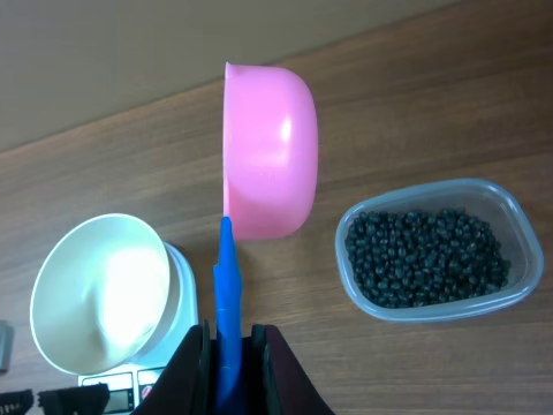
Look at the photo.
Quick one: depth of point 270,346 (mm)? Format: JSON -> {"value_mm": 78}
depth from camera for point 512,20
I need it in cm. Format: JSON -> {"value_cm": 51.5}
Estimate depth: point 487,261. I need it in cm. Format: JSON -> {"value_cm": 37.0}
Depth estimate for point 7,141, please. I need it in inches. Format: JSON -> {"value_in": 24.6}
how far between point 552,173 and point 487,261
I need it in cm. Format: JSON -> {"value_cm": 13.9}
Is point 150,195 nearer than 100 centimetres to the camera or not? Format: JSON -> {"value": true}
